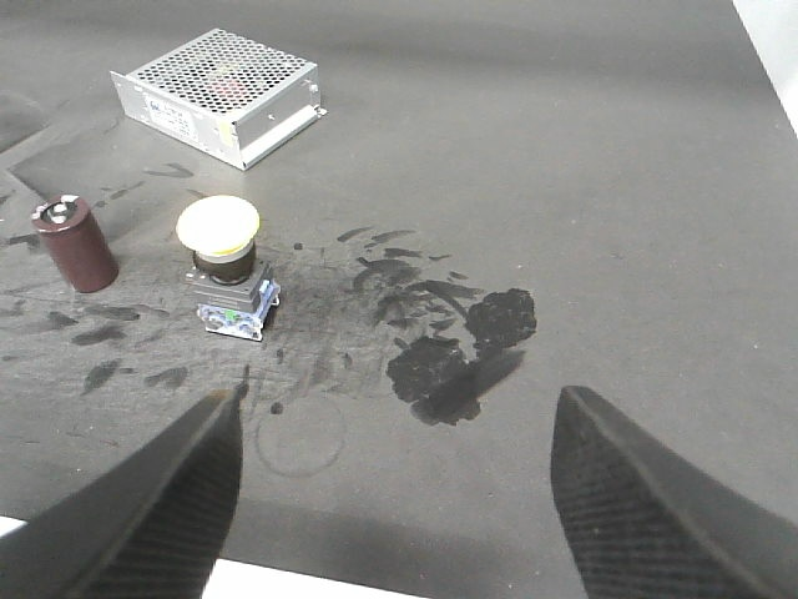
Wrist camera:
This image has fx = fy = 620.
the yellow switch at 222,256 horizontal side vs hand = Left
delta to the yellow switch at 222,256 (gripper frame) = Left by 8.2 cm, down by 2.6 cm and forward by 18.0 cm
